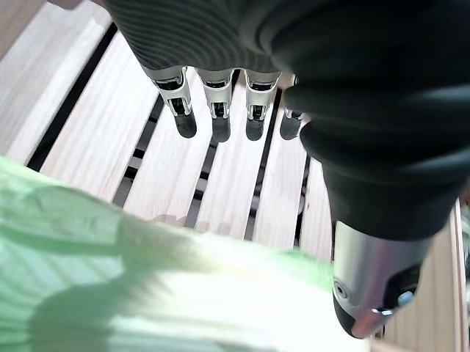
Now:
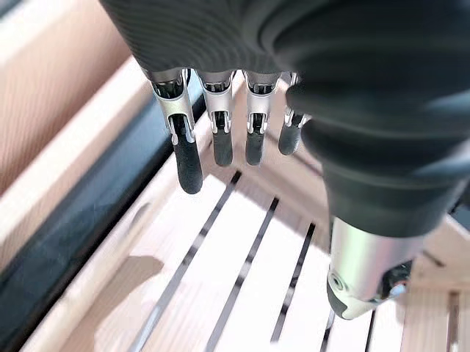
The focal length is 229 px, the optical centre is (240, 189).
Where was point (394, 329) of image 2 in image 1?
hidden
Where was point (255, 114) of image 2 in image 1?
moved
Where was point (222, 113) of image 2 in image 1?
moved
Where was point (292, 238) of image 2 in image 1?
hidden
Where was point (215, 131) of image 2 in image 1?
moved
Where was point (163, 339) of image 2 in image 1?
[86, 188]
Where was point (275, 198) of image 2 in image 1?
hidden
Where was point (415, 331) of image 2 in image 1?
hidden
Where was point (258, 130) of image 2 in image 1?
moved
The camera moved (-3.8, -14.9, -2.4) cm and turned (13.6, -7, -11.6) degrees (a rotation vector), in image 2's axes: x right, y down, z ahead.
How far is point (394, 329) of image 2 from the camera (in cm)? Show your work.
In image 1: hidden, so can't triangulate
Estimated depth: about 38.9 cm
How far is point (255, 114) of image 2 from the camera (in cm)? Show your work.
In image 1: it moved, so can't triangulate
Estimated depth: about 14.7 cm
